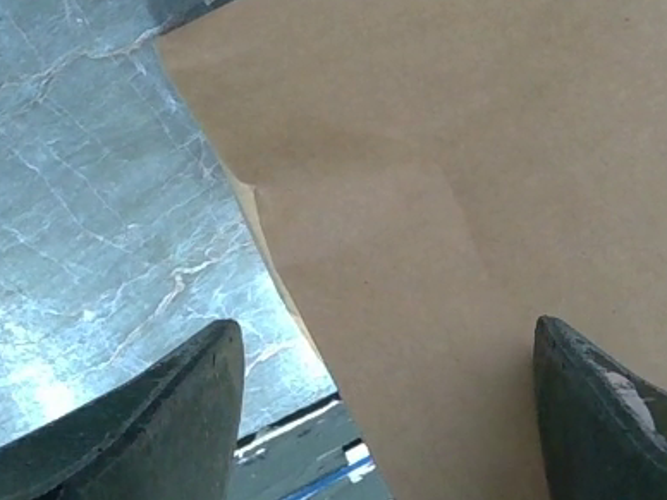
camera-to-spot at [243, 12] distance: 21.1 centimetres
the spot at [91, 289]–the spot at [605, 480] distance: 20.8 centimetres
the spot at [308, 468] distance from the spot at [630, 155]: 27.5 centimetres
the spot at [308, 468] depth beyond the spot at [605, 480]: 30.0 centimetres
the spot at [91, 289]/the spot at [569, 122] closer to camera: the spot at [569, 122]
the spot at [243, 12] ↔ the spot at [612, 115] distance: 10.6 centimetres
